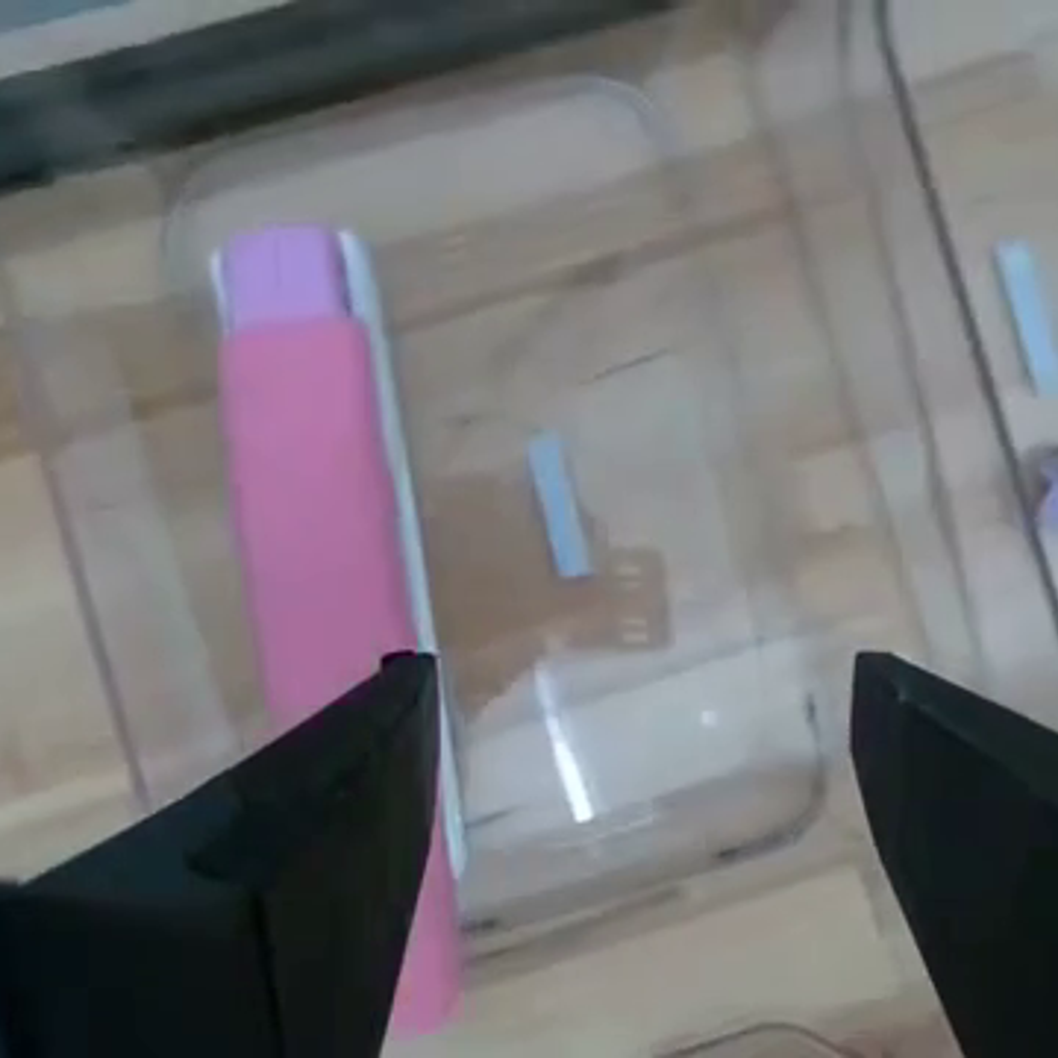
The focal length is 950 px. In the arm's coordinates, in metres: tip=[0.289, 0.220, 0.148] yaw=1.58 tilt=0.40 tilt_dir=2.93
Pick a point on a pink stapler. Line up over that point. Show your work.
Pink stapler: at (318, 504)
Going straight down, the gripper lands at: (553, 629)
Error right in the picture ~ -0.054 m
Error up in the picture ~ 0.030 m
Picture right, in the arm's axes = (cos(yaw), sin(yaw)) = (cos(1.58), sin(1.58)) = (-0.009, 1.000)
Picture up, in the arm's axes = (-sin(yaw), cos(yaw)) = (-1.000, -0.009)
Move = error right * picture right + error up * picture up = -0.054 * (-0.009, 1.000) + 0.030 * (-1.000, -0.009) = (-0.030, -0.054) m
Target = tip + move = (0.289, 0.220) + (-0.030, -0.054) = (0.259, 0.166) m
Distance to move = sqrt((-0.030)**2 + (-0.054)**2) = 0.062 m
Lined up to begin with (within 0.02 m)? 0.062 >= 0.02, so no
